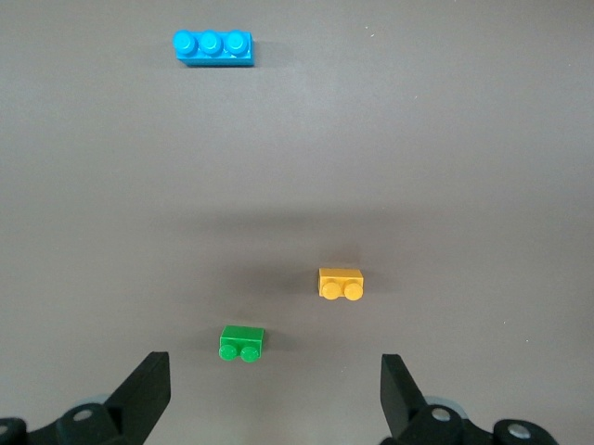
In a coordinate system for this image where y increases upward, would the block at pixel (199, 48) get a lower y value than the green two-stud brick at pixel (239, 340)?
no
If I tell the robot to shift its gripper rightward in the camera frame, will that help it reach the block at pixel (199, 48)?
no
If the items were listed from top to bottom as they appear in the image, would the block at pixel (199, 48) come before the green two-stud brick at pixel (239, 340)?
yes
Sweeping sideways from the photo's centre, which direction gets you to the edge without ever passing the block at pixel (199, 48), right or left?
right
